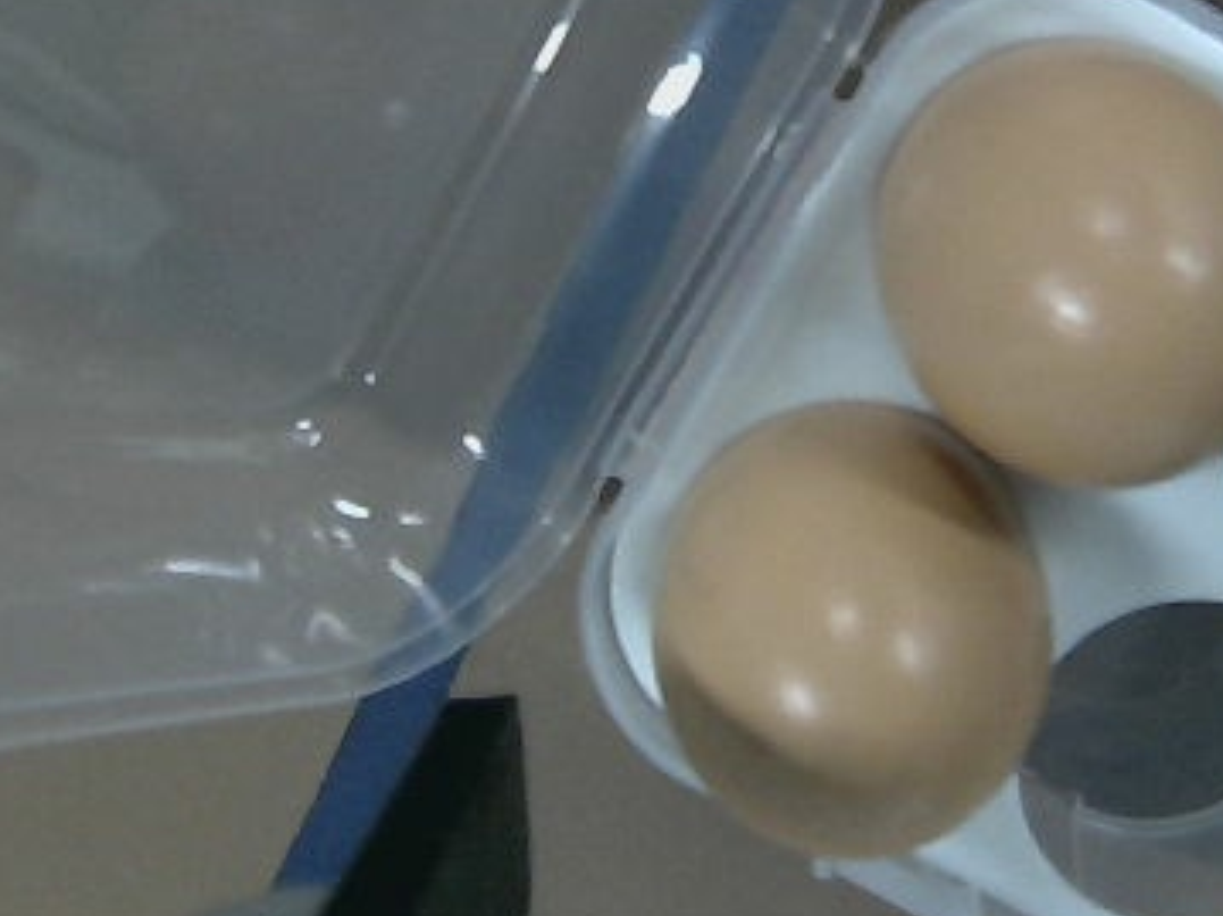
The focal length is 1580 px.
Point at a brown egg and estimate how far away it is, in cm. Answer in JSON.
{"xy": [849, 604], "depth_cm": 14.9}
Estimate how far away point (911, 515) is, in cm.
15.4
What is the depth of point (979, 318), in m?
0.147
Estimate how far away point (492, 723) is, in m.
0.135
